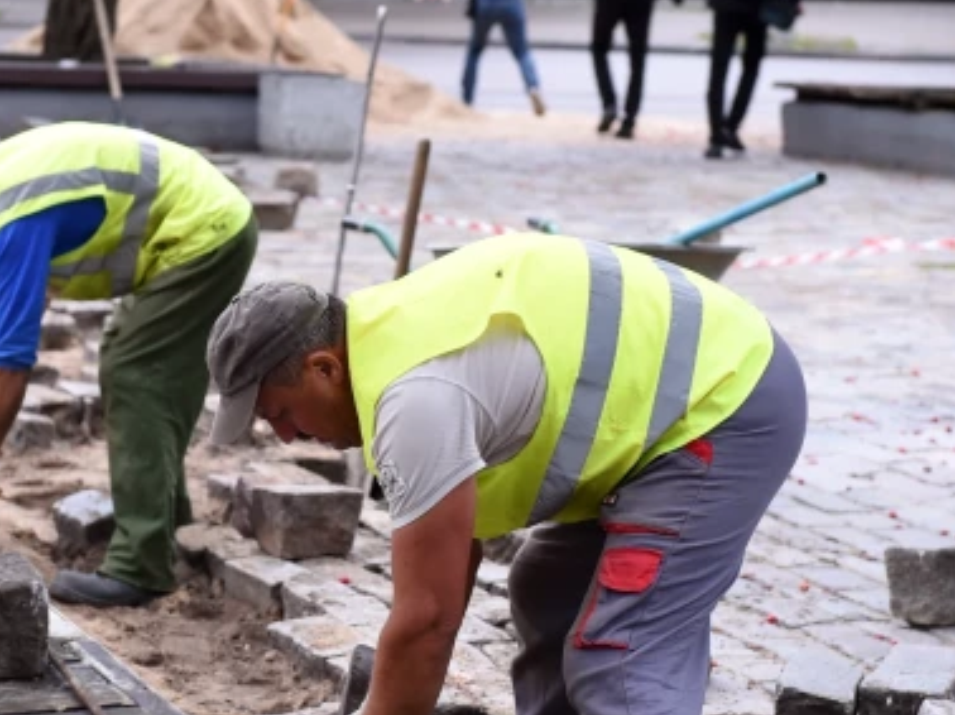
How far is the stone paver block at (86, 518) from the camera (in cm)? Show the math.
Edge pixels: (81, 489), (81, 554)
Actual span ≈ 19.1 cm
Apparent span = 554 - 489 = 65 px
Focal length ≈ 2400 px
Distance from the camera = focal length · actual span / apparent span = 2400 · 19.1 / 65 = 705.2 cm
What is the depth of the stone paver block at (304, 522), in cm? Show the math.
Edge pixels: (249, 522), (359, 522)
Actual span ≈ 31.2 cm
Apparent span = 359 - 249 = 110 px
Distance from the camera = focal length · actual span / apparent span = 2400 · 31.2 / 110 = 680.7 cm
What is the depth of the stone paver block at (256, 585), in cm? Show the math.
Edge pixels: (219, 568), (281, 600)
Actual span ≈ 19.2 cm
Apparent span = √((281 - 219)² + (600 - 568)²) = 70 px
Distance from the camera = focal length · actual span / apparent span = 2400 · 19.2 / 70 = 658.3 cm
